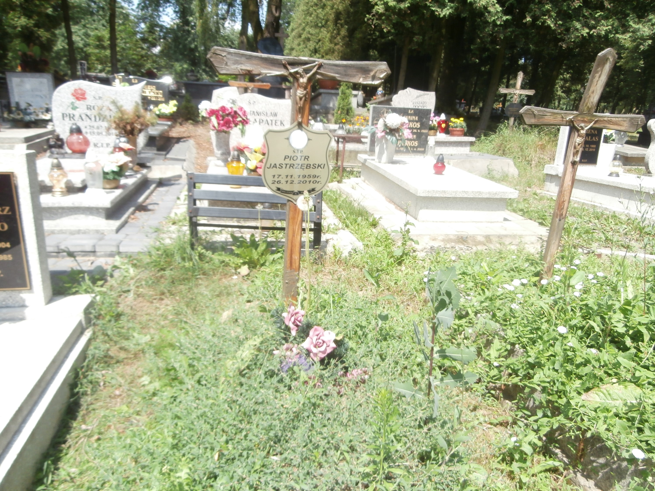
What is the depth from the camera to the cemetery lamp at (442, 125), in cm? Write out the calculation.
Opposite edges: (441, 113), (443, 135)
Actual size across the line of sight: about 30.5 cm
Apparent size = sqrt((443 - 441)^2 + (135 - 113)^2) = 22 px
Focal length: about 450 px
Distance from the camera = focal length * actual size / apparent size = 450 * 30.5 / 22 = 623.9 cm
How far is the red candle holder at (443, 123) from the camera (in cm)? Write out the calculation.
Opposite edges: (441, 113), (443, 135)
Actual size across the line of sight: about 30.5 cm
Apparent size = sqrt((443 - 441)^2 + (135 - 113)^2) = 22 px
Distance from the camera = focal length * actual size / apparent size = 450 * 30.5 / 22 = 623.9 cm
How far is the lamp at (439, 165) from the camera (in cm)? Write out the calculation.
Opposite edges: (443, 155), (434, 173)
Actual size across the line of sight: about 19.9 cm
Apparent size = sqrt((443 - 434)^2 + (173 - 155)^2) = 20 px
Distance from the camera = focal length * actual size / apparent size = 450 * 19.9 / 20 = 447.8 cm
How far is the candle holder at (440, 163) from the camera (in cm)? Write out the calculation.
Opposite edges: (443, 155), (434, 173)
Actual size across the line of sight: about 19.8 cm
Apparent size = sqrt((443 - 434)^2 + (173 - 155)^2) = 20 px
Distance from the camera = focal length * actual size / apparent size = 450 * 19.8 / 20 = 445.5 cm
